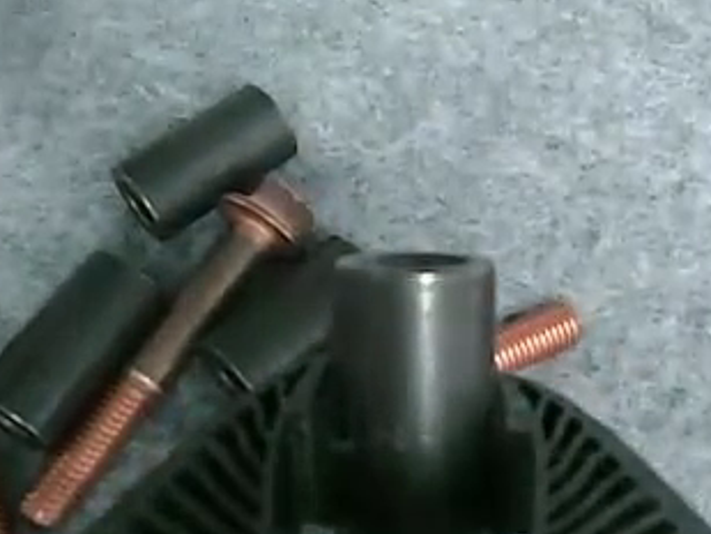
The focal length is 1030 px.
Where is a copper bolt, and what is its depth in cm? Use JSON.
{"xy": [268, 217], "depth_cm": 19.7}
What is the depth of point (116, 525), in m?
0.092
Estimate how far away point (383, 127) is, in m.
0.226
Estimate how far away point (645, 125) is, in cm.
23.7
